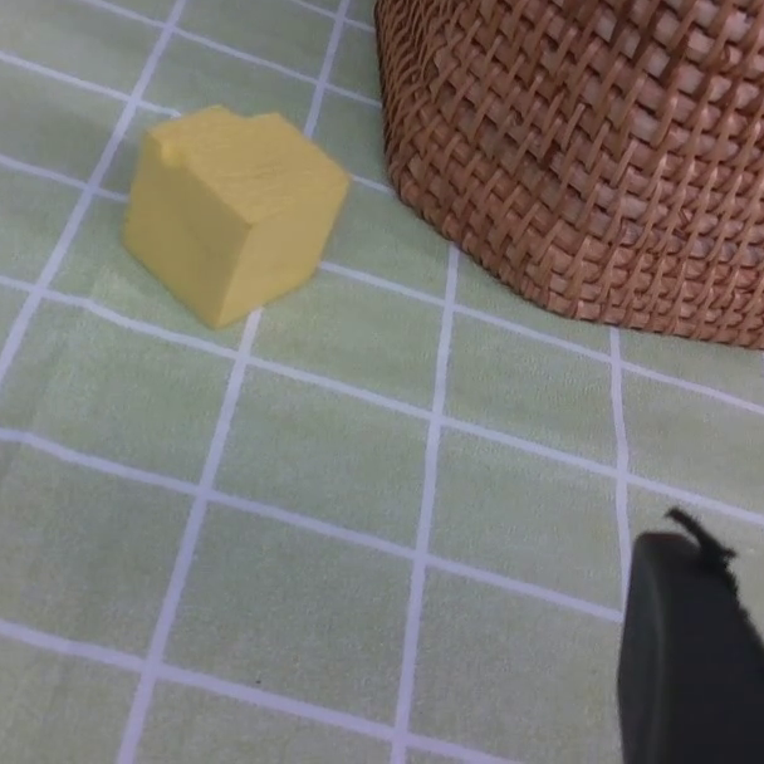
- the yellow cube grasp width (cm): 5.3
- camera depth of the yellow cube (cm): 24.9
